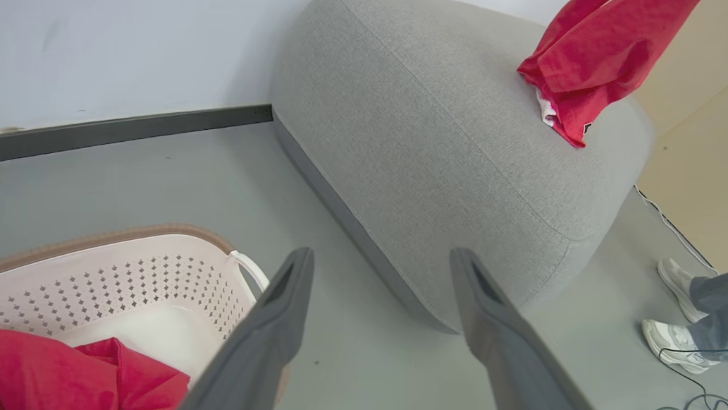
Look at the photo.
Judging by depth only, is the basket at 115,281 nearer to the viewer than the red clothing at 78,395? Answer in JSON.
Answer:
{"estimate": false}
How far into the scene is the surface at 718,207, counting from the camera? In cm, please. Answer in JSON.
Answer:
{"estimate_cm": 128.5}
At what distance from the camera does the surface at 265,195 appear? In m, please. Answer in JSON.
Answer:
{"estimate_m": 0.636}
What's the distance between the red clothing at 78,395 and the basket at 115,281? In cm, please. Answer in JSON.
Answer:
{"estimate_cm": 11.0}
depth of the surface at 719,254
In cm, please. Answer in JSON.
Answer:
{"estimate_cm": 132.1}
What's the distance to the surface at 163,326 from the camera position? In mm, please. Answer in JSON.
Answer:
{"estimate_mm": 435}
